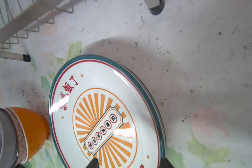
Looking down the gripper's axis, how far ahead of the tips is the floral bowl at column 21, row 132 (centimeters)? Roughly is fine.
To be level with the floral bowl at column 21, row 132, the gripper must still advance 10 centimeters.

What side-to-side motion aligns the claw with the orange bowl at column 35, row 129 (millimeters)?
Seen from the wrist camera, the orange bowl at column 35, row 129 is offset from the fingertips by 193 millimeters to the left.

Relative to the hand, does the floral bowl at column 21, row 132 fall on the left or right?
In the photo, the floral bowl at column 21, row 132 is found to the left of the gripper.

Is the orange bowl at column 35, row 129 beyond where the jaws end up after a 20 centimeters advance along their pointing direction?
no

